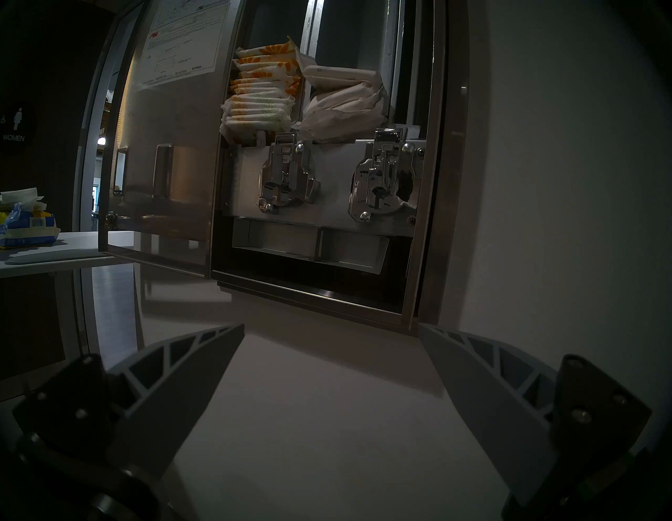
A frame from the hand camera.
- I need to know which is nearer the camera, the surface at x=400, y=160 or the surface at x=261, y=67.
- the surface at x=400, y=160
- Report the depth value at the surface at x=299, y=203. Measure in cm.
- Looks like 31.0 cm.
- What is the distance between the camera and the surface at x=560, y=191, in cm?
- Maybe 23.3 cm.
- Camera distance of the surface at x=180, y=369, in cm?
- I'd estimate 6.8 cm.
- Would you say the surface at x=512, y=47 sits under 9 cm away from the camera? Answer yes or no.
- no
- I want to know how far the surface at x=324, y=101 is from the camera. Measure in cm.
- Its depth is about 28.3 cm.
